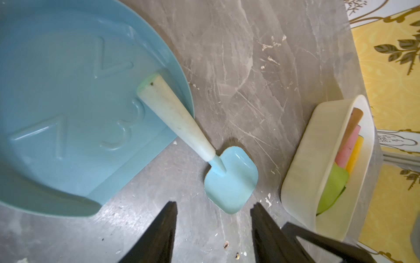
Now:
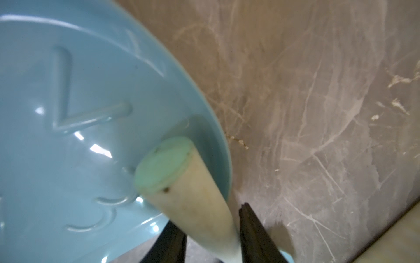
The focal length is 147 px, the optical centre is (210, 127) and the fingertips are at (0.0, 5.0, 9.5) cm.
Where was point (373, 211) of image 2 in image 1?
[287, 128]
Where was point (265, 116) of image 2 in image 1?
[203, 69]
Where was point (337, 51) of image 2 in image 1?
[229, 33]
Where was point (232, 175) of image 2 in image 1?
[194, 107]
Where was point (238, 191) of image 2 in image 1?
[201, 118]
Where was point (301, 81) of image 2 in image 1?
[216, 49]
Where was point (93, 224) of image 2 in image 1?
[118, 141]
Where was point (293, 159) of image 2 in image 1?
[226, 94]
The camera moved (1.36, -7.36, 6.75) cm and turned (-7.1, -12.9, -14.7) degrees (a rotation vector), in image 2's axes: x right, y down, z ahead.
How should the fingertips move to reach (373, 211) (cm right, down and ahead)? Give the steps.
In image 1: (287, 128)
Lens distortion: small
Without the rotation = (287, 128) rotated by (7.1, 12.9, 14.7) degrees = (334, 136)
Disparity in y = 136 − 211 = -75 px
Pixels from centre = 136 − 127 = 9 px
Depth = (focal length × move down − pixels from centre × move ahead) / disparity = (147 × (-7.36) − 9 × 6.75) / (-75) = (-1081.92 − 60.75) / (-75) = -1142.67 / (-75) = 15.2 cm
Right of the camera ≈ 16.9 cm
Down from the camera ≈ 8.2 cm
From the fingertips = (right, down, depth) − fingertips = (16.9, 8.2, 15.2) − (0.0, 5.0, 9.5) = (16.9, 3.2, 5.7) cm
Would closing now pinch that exact spot? no
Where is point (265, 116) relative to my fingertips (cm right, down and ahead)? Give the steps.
In image 1: (203, 69)
Lens distortion: small, but non-square pixels can throw off triangulation
Depth by eye ≈ 9.3 cm
Right of the camera = (x − centre x) × depth / focal length = (265 − 210) × 9.3 / 147 = 3.5 cm
Down from the camera = (y − centre y) × depth / focal length = (116 − 127) × 9.3 / 147 = -0.7 cm
From the fingertips = (right, down, depth) − fingertips = (3.5, -0.7, 9.3) − (0.0, 5.0, 9.5) = (3.5, -5.7, -0.2) cm
Would closing now pinch that exact spot? no
